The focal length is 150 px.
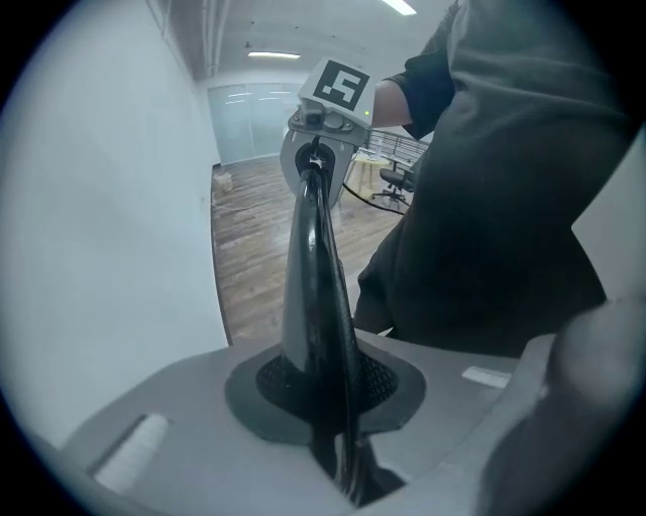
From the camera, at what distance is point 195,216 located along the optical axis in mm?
1119

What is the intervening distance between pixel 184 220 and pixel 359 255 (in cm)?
148.4

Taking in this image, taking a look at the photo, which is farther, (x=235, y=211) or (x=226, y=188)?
(x=226, y=188)

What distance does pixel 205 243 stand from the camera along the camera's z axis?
1166mm

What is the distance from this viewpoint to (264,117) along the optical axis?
339.4 cm

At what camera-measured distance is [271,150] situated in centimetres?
421.2

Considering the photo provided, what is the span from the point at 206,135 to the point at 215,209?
257.2 cm

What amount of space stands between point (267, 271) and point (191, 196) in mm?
1058

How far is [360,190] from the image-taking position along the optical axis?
5.627 feet

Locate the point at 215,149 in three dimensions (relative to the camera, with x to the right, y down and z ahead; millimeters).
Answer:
(-3007, -3014, 3310)

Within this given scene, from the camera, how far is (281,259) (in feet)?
4.464

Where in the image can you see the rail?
(315, 282)

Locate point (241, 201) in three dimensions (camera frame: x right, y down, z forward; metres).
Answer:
(-1.221, -0.833, 2.125)

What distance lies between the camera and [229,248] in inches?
56.08

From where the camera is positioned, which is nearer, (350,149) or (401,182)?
(350,149)

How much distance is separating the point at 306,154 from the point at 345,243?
1390 millimetres

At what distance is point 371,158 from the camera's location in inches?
58.10

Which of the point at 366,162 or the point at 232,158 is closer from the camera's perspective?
the point at 366,162
